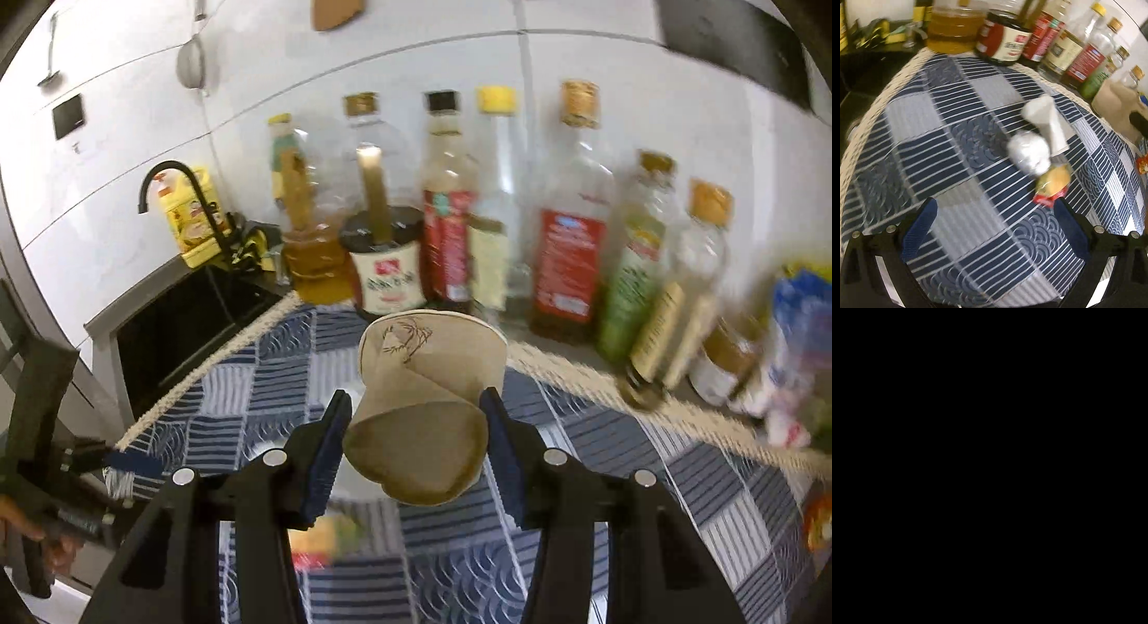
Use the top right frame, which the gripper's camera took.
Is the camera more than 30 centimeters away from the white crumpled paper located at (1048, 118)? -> nope
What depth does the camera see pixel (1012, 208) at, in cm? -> approx. 17 centimeters
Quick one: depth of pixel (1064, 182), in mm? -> approx. 178 millimeters
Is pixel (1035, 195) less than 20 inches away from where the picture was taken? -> yep
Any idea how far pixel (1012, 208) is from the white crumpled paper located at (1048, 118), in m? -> approx. 0.12 meters
